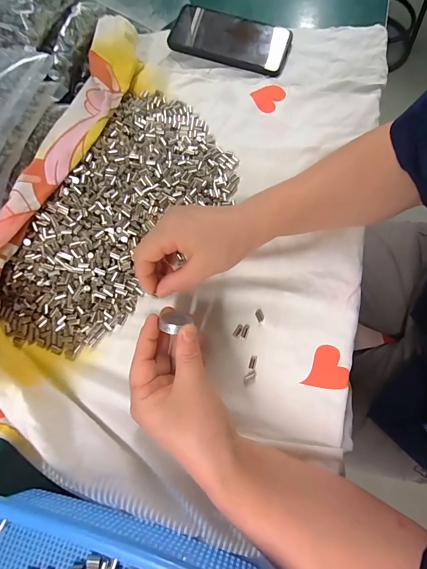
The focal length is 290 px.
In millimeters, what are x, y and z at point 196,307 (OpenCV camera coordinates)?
(-14, 23, 315)

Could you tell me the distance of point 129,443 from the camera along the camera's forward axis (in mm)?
283

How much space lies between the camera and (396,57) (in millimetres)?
1168

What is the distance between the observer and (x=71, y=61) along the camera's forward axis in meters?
0.393

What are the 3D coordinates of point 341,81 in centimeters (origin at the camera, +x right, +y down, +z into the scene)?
(17.2, -27.2, 35.9)

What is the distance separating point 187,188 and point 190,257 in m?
0.126

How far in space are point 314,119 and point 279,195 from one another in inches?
7.20

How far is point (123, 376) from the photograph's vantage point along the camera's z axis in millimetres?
316

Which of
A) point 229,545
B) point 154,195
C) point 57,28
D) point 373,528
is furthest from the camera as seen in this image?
point 57,28

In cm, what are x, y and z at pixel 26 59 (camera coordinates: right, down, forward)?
(-18.6, -23.2, 32.9)

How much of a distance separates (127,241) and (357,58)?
1.284 ft

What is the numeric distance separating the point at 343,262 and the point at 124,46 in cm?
39.3

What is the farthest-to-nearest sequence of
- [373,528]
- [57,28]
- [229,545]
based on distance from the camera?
1. [57,28]
2. [229,545]
3. [373,528]

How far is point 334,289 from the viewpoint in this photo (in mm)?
295

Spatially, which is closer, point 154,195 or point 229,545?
point 229,545

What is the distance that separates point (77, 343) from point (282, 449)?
9.03 inches

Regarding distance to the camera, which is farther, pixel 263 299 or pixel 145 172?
pixel 145 172

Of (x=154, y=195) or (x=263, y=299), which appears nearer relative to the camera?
(x=263, y=299)

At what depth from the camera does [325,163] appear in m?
0.276

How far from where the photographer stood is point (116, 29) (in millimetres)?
386

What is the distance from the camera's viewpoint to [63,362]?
1.082 ft

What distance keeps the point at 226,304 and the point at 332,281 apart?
11.7 centimetres

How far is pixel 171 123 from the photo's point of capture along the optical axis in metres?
0.388
